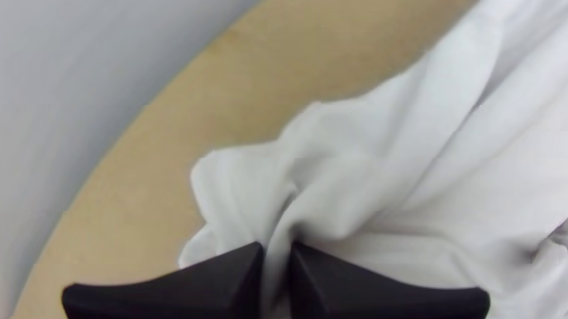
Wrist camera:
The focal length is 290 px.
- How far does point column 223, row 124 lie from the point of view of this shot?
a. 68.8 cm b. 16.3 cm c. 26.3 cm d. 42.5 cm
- c.
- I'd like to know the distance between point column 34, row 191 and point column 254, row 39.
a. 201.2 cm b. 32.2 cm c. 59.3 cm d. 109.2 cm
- b.
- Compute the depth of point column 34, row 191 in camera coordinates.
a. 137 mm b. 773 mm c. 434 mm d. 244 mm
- d.
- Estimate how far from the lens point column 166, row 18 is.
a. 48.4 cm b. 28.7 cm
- b.
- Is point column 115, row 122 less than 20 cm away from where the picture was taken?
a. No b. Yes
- a.
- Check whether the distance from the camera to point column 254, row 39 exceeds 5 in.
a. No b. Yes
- b.
